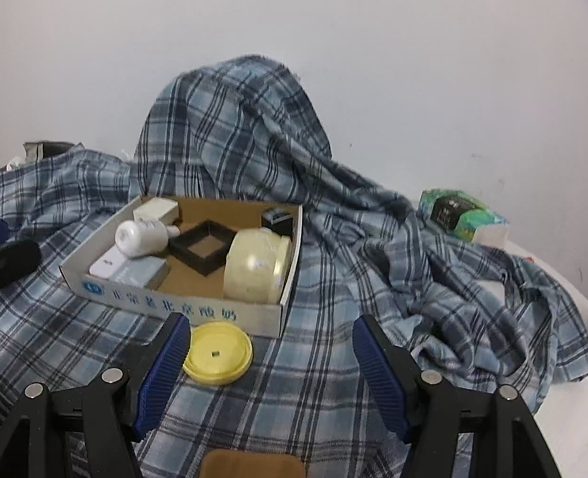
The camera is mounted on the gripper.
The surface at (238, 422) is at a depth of 6.6 inches.
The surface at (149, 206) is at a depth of 14.0 inches.
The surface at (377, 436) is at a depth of 6.1 inches.
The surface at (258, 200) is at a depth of 15.3 inches.
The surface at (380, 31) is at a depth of 14.6 inches.
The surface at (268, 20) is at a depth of 14.9 inches.
